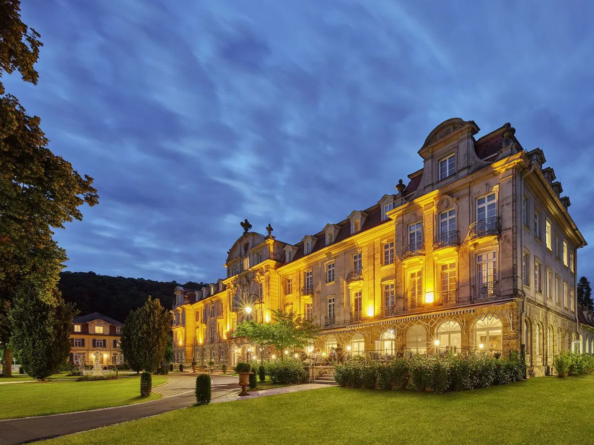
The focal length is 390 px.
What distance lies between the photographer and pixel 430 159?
1023 inches

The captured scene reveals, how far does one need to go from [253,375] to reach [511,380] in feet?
42.0

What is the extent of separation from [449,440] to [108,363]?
212ft

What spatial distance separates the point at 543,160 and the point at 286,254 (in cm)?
2581

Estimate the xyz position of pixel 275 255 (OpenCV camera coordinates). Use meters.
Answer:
(-2.37, 3.65, 43.25)

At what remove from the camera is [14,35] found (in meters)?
10.1

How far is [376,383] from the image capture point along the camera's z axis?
1790 cm

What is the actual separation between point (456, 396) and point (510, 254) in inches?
373

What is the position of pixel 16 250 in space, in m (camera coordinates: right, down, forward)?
(-9.28, 0.93, 12.96)

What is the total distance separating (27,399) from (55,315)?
1437 centimetres

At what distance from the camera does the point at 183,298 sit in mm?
70502

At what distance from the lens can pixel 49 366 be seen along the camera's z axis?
107 ft

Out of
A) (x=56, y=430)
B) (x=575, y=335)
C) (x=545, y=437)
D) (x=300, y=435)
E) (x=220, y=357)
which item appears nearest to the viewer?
(x=545, y=437)

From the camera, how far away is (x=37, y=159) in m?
11.9

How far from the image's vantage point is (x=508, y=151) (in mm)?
21124

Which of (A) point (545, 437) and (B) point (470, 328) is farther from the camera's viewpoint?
(B) point (470, 328)

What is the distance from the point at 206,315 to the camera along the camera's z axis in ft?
204

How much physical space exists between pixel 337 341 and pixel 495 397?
66.6ft

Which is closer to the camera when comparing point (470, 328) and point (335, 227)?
point (470, 328)

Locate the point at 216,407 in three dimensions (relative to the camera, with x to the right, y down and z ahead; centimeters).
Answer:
(-314, 720, 1510)

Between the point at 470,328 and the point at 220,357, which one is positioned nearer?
the point at 470,328

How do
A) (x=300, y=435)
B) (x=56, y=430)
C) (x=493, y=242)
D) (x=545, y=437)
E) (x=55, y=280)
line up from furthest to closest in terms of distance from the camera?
(x=493, y=242) > (x=55, y=280) > (x=56, y=430) > (x=300, y=435) > (x=545, y=437)

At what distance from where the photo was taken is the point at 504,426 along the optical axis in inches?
381
